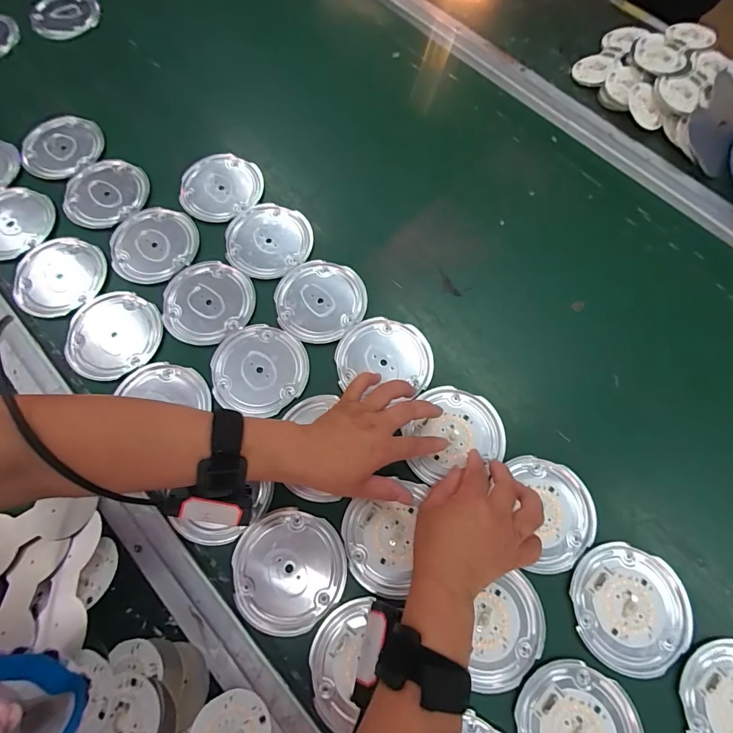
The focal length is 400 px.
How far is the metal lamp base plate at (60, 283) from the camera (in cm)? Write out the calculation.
Opposite edges: (13, 277), (106, 277)
Physical size ~ 11.1 cm
Size in pixels = 106 - 13 = 93 px
Depth = focal length * physical size / size in pixels = 400 * 11.1 / 93 = 47.7 cm
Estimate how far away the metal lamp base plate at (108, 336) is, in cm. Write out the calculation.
Opposite edges: (66, 336), (162, 336)
Physical size ~ 11.0 cm
Size in pixels = 162 - 66 = 96 px
Depth = focal length * physical size / size in pixels = 400 * 11.0 / 96 = 45.8 cm
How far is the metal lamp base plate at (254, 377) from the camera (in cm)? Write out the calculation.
Opposite edges: (210, 371), (309, 371)
Physical size ~ 11.0 cm
Size in pixels = 309 - 210 = 99 px
Depth = focal length * physical size / size in pixels = 400 * 11.0 / 99 = 44.4 cm
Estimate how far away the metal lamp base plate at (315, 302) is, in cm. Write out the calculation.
Opposite edges: (274, 301), (368, 301)
Physical size ~ 11.0 cm
Size in pixels = 368 - 274 = 94 px
Depth = focal length * physical size / size in pixels = 400 * 11.0 / 94 = 46.8 cm
